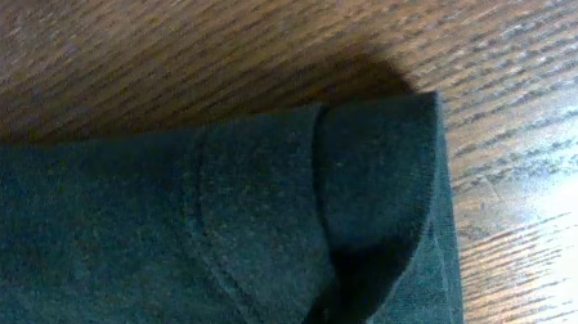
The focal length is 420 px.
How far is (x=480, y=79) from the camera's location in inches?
3.32

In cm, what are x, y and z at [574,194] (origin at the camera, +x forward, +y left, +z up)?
(8.7, -6.4, -0.7)

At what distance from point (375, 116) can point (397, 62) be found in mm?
14

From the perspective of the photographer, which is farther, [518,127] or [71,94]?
[71,94]

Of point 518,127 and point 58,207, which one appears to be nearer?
point 518,127

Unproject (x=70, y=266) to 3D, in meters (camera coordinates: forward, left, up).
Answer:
(0.112, 0.056, -0.027)

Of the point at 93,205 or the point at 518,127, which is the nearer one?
the point at 518,127

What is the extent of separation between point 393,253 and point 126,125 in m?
0.071

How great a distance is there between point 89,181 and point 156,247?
0.023 m

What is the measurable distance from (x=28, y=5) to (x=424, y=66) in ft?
0.297

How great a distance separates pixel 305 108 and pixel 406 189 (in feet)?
0.089

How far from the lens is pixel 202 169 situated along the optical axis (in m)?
0.094

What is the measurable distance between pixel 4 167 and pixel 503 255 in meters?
0.128

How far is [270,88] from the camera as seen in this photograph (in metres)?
0.095

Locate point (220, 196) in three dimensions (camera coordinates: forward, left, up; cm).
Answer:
(9.3, 1.5, -0.8)

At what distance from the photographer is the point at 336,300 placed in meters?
0.093

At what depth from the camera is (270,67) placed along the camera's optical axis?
0.308ft

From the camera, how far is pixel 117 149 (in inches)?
4.13

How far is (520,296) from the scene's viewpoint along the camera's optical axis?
97 mm

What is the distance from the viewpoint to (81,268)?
4.37 inches

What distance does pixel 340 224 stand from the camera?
87 mm
